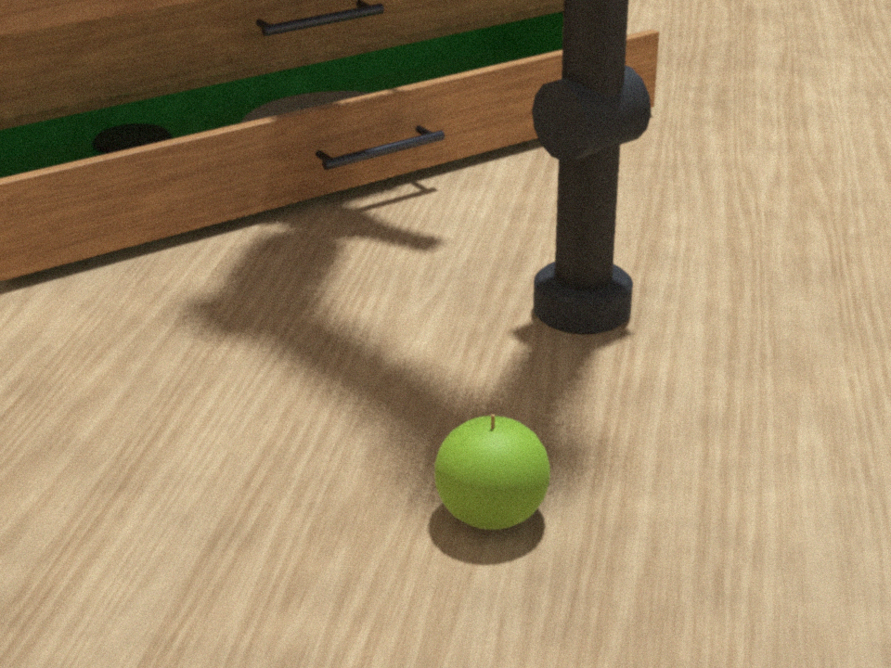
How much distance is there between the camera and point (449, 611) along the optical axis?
835mm

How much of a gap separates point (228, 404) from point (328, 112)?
1.314ft

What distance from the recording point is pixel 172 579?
86.4 centimetres

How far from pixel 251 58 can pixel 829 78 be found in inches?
30.46

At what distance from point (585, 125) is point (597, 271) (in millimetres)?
143

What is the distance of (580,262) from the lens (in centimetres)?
112.1

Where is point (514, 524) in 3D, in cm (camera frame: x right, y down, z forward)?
(4.6, 12.8, 88.8)

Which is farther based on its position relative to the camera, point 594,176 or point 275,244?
point 275,244

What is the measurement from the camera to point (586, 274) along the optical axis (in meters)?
1.126

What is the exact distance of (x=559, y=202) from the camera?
1114 millimetres

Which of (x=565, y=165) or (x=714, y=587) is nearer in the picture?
(x=714, y=587)

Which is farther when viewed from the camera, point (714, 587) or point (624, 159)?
point (624, 159)

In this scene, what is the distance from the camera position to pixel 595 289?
3.724 ft

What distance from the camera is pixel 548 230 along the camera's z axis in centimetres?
132.1

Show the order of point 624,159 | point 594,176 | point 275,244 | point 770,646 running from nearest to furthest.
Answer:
point 770,646 → point 594,176 → point 275,244 → point 624,159

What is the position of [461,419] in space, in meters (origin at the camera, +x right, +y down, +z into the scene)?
(0.013, 0.066, 1.025)

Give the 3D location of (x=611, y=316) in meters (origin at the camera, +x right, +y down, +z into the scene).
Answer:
(0.142, -0.015, 1.132)

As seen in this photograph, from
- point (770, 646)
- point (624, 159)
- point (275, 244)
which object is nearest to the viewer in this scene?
point (770, 646)

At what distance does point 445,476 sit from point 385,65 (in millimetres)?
927

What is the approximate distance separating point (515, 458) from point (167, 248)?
556mm

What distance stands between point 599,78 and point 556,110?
0.142ft

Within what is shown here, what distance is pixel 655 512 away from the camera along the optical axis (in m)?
0.921

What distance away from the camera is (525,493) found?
87.1cm
